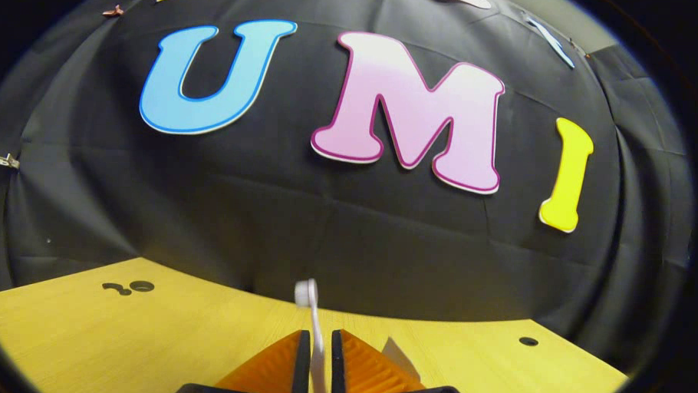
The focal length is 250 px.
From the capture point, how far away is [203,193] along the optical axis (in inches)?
14.55

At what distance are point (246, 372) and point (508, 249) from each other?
51.5 cm

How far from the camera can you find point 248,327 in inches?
11.93

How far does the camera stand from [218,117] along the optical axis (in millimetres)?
350

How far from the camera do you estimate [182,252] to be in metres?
0.395

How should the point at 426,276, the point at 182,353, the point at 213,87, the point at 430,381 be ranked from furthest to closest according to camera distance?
the point at 426,276 > the point at 213,87 > the point at 430,381 > the point at 182,353

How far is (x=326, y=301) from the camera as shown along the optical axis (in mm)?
417

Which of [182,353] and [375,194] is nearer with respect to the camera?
[182,353]

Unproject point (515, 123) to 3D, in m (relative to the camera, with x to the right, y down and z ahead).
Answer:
(0.353, -0.185, 0.412)

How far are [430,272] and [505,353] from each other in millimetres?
260

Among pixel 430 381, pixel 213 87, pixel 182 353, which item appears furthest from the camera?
pixel 213 87

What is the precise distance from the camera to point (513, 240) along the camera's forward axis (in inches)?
16.58

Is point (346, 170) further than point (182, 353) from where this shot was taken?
Yes

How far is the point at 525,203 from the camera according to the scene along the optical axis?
1.373ft

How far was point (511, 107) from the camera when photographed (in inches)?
16.23

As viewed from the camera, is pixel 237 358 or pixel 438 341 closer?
pixel 237 358

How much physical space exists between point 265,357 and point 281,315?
0.324 metres

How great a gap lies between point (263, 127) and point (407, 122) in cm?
23.5

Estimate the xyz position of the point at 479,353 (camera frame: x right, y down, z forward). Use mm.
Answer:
(254, 311, 314)

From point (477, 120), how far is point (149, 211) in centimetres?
65.9

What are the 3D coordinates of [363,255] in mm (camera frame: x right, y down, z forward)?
(26, 112, 402)

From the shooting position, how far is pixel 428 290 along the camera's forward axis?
432 millimetres

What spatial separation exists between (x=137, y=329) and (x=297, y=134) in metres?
0.417
